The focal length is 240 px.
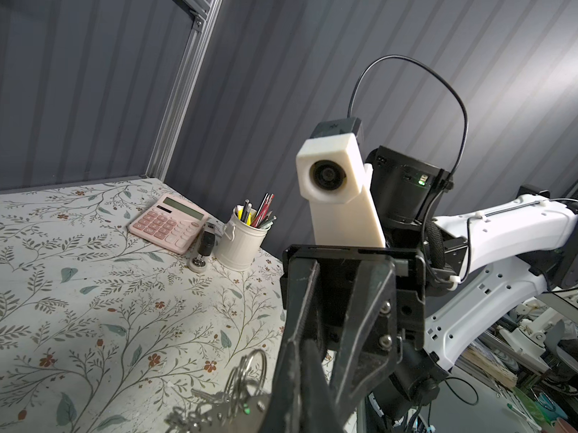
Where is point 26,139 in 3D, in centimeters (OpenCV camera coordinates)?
(-47.5, -13.0, 46.2)

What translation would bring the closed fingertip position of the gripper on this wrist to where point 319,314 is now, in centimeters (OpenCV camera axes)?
(1.8, 1.2, 7.1)

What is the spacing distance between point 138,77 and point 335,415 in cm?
73.6

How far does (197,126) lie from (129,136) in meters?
0.179

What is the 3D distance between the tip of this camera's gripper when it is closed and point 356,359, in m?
0.037

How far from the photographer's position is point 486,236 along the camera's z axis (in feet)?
0.939

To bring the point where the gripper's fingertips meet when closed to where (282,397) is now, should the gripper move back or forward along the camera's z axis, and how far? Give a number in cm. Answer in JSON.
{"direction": "back", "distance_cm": 2.7}

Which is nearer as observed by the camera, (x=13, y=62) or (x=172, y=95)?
(x=13, y=62)

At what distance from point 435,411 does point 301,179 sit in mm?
621

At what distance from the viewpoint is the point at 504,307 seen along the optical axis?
34.9 centimetres

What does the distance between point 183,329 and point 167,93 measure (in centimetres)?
59.8

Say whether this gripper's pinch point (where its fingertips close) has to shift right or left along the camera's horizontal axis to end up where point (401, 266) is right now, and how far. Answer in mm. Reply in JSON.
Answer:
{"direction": "right", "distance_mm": 72}

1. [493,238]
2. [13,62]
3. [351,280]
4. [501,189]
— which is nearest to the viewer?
[351,280]

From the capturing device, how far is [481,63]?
0.545 metres

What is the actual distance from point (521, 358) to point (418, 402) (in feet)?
3.357

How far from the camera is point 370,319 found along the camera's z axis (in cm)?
12.7

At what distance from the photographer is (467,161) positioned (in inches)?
23.32

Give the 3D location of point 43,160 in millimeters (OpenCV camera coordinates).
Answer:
(-485, -105, 505)

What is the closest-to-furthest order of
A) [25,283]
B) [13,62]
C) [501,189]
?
[25,283]
[13,62]
[501,189]

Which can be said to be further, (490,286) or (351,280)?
(490,286)

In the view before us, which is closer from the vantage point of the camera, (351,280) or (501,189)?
(351,280)

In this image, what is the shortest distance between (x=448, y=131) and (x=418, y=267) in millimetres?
580

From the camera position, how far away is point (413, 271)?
0.159 m

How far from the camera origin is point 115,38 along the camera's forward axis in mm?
505

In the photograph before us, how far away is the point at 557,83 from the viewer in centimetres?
52.0

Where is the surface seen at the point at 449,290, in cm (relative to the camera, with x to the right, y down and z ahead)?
(17.4, 7.5, 25.5)

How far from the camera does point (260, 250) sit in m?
0.704
